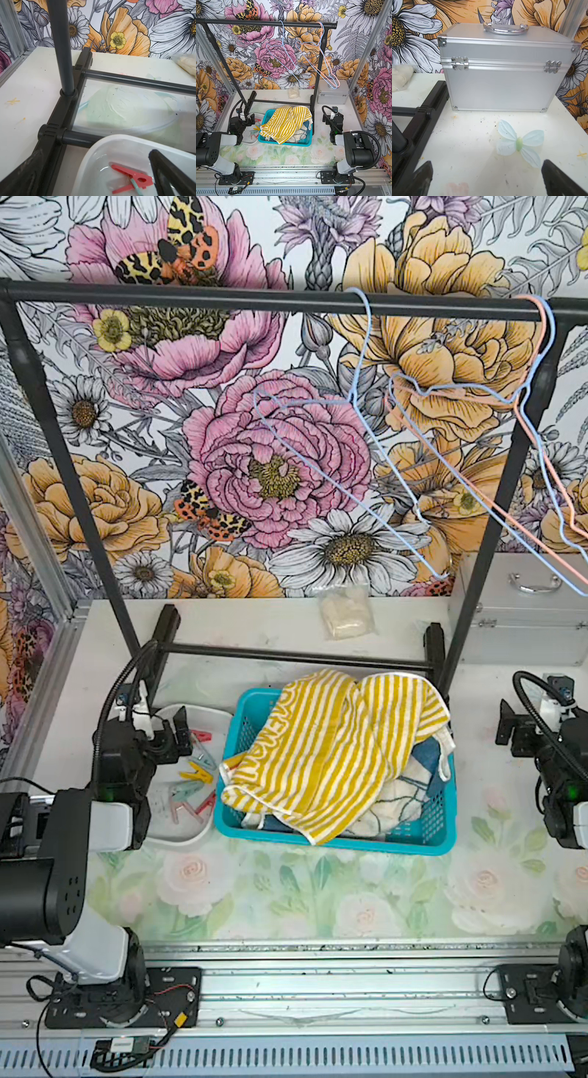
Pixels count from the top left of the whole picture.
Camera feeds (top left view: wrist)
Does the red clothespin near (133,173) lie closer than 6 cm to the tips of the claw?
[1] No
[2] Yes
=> [1]
